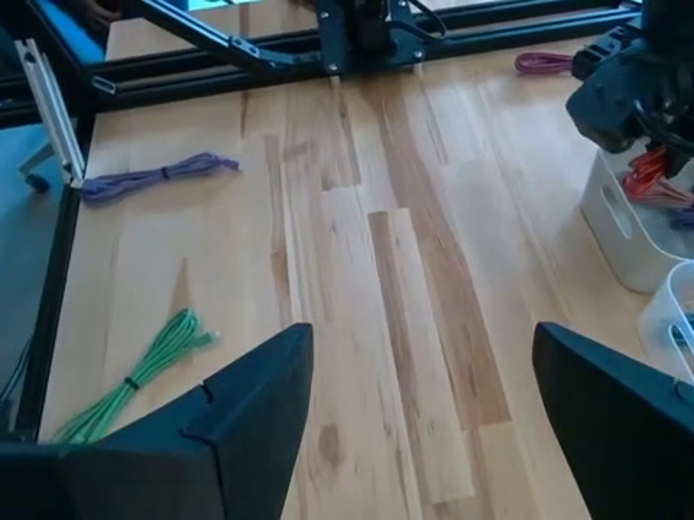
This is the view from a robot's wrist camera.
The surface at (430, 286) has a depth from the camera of 44.6 cm.
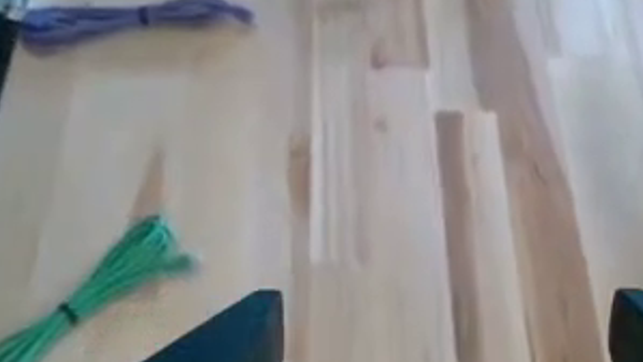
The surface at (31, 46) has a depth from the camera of 55.8 cm.
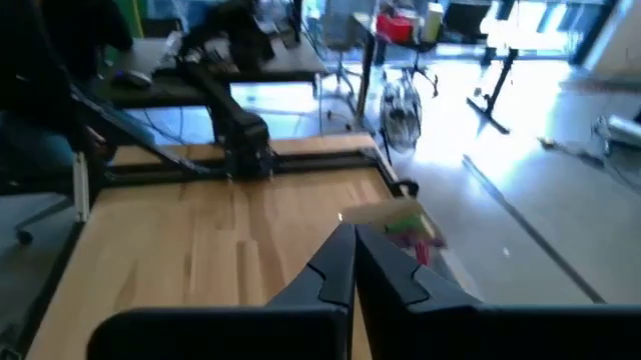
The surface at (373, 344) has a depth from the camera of 8.1 cm.
